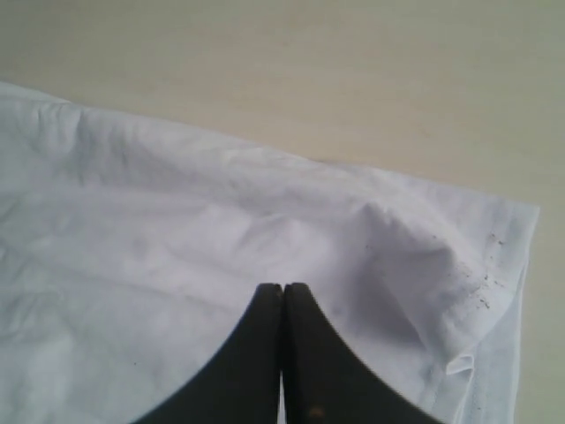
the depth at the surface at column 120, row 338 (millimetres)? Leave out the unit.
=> 288
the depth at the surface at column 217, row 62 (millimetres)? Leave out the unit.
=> 335
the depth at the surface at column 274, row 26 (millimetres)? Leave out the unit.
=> 336
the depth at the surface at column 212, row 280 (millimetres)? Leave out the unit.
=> 289
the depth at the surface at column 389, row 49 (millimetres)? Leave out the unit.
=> 315
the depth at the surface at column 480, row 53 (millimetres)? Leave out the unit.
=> 304
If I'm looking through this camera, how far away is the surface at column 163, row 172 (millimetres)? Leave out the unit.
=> 316
